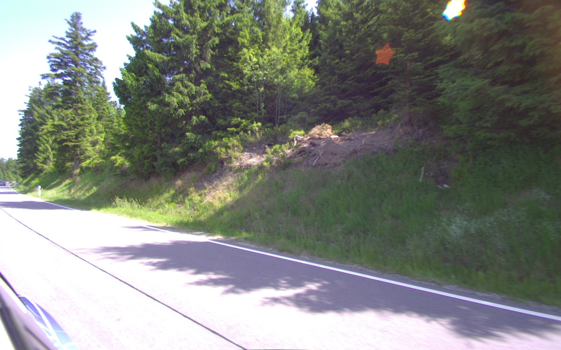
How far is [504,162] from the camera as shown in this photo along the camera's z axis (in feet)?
22.0

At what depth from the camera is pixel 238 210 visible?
36.4 ft

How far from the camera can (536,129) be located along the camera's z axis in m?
6.08

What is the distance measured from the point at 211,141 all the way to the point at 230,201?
17.7 feet

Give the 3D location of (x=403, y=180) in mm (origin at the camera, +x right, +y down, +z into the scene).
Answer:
(3584, 183, 8182)

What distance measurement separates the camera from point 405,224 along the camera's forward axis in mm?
7063

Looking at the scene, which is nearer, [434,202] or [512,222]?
[512,222]

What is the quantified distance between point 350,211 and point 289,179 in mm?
3137

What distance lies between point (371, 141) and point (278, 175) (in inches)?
143

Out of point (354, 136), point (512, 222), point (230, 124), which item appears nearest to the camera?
point (512, 222)

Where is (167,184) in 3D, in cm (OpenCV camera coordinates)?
(-619, 60, 1666)

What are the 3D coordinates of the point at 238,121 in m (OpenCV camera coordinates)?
(-2.04, -2.81, 15.90)

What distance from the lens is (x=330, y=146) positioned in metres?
11.2

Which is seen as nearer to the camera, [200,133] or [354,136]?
[354,136]

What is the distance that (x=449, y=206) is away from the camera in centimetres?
678

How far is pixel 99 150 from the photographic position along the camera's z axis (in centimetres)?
4251

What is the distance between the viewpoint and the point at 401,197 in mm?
7772

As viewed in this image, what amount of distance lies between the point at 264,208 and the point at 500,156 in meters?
6.97

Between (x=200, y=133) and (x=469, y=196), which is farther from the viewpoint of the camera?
(x=200, y=133)

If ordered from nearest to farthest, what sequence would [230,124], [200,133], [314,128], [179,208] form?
[179,208]
[314,128]
[230,124]
[200,133]

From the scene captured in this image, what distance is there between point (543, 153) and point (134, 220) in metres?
13.2

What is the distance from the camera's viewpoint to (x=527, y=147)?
6438 millimetres

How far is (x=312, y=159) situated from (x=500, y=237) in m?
6.32
